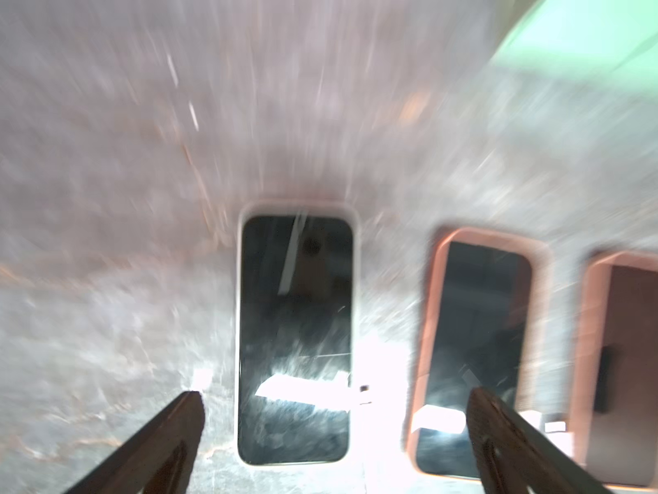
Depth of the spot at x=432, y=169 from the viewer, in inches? The camera is 7.4 in from the spot at x=432, y=169.
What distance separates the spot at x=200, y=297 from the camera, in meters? I'd say 0.175 m.
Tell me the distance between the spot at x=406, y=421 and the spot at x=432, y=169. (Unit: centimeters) 15.9 cm or so.
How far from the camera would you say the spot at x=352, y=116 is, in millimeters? 184 mm, roughly.
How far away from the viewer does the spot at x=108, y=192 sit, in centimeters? Somewhere near 17.3 cm.
